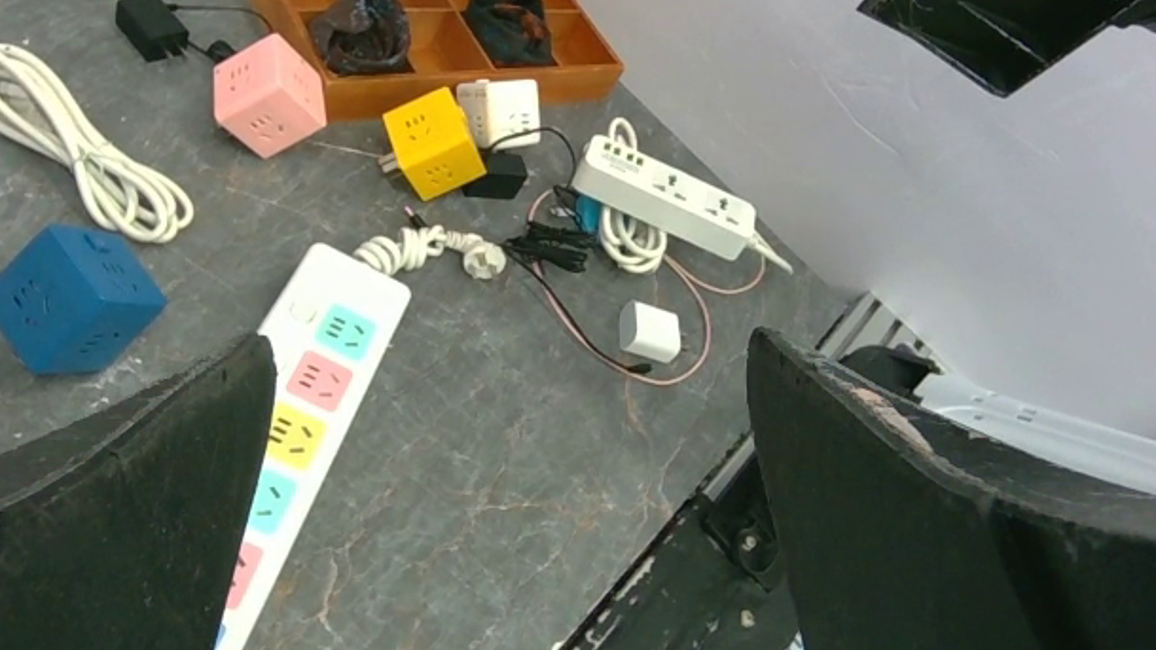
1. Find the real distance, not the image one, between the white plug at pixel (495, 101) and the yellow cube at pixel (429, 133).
about 3.4 in
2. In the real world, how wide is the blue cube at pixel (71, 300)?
about 3.3 in
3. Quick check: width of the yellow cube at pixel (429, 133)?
about 2.5 in
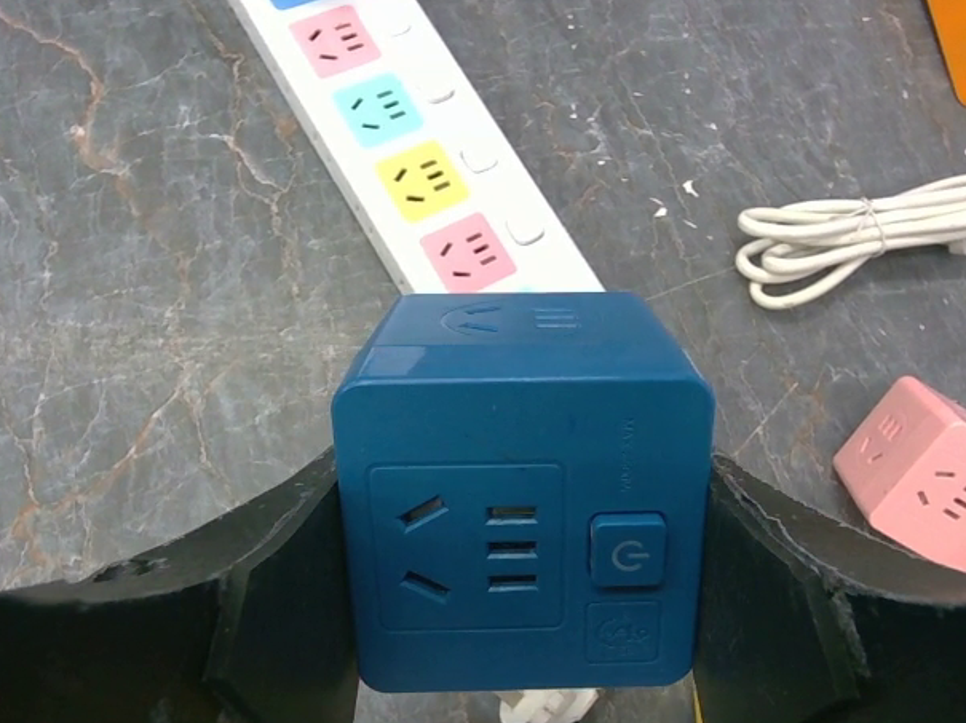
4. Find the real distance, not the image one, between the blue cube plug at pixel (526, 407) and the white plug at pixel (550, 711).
about 8.4 in
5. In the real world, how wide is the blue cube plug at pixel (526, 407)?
about 2.2 in
